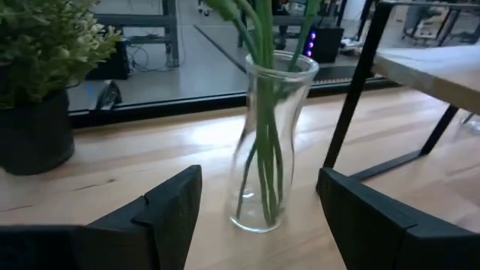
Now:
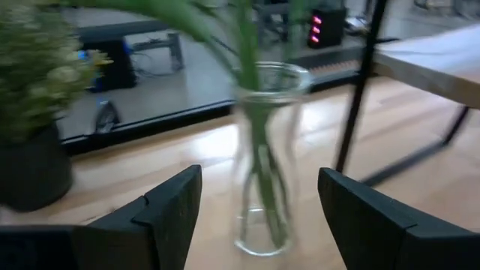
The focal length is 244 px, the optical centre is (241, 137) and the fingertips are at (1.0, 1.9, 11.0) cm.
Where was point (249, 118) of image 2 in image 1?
[258, 95]
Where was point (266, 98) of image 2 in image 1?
[279, 76]
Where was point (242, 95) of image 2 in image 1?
[257, 70]
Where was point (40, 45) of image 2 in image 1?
[69, 13]
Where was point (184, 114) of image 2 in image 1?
[182, 102]
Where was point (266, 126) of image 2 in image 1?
[274, 105]
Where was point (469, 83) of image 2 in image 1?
[450, 84]
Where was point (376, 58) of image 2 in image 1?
[375, 60]
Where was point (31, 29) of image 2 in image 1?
out of view
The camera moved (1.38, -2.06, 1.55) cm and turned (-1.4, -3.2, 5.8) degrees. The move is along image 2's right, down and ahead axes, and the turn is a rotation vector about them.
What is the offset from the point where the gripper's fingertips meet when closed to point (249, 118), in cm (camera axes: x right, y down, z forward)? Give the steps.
In image 1: (258, 95)
Lens distortion: small
Without the rotation = (258, 95) rotated by (1.4, 3.2, -5.8) degrees = (267, 86)
Disparity in y = 86 - 118 = -32 px
Pixels from centre = 86 - 137 = -51 px
Depth = (focal length * move down - pixels from centre * move ahead) / disparity = (244 * (-2.06) - (-51) * 1.55) / (-32) = (-502.64 - (-79.05)) / (-32) = -423.59 / (-32) = 13.2 cm
Right of the camera = (x - centre x) * depth / focal length = (249 - 241) * 13.2 / 244 = 0.4 cm
Down from the camera = (y - centre y) * depth / focal length = (118 - 137) * 13.2 / 244 = -1.0 cm
Offset = (right, down, depth) - fingertips = (0.4, -1.0, 13.2) - (1.0, 1.9, 11.0) = (-0.6, -2.9, 2.2) cm
Is that point where the fingertips would close? no
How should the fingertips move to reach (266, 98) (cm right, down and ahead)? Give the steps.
In image 1: (279, 76)
Lens distortion: small
Without the rotation = (279, 76) rotated by (1.4, 3.2, -5.8) degrees = (287, 65)
Disparity in y = 65 - 98 = -33 px
Pixels from centre = 65 - 137 = -72 px
Depth = (focal length * move down - pixels from centre * move ahead) / disparity = (244 * (-2.06) - (-72) * 1.55) / (-33) = (-502.64 - (-111.6)) / (-33) = -391.04 / (-33) = 11.8 cm
Right of the camera = (x - centre x) * depth / focal length = (266 - 241) * 11.8 / 244 = 1.2 cm
Down from the camera = (y - centre y) * depth / focal length = (98 - 137) * 11.8 / 244 = -1.9 cm
Offset = (right, down, depth) - fingertips = (1.2, -1.9, 11.8) - (1.0, 1.9, 11.0) = (0.2, -3.8, 0.8) cm
Is that point where the fingertips would close? no
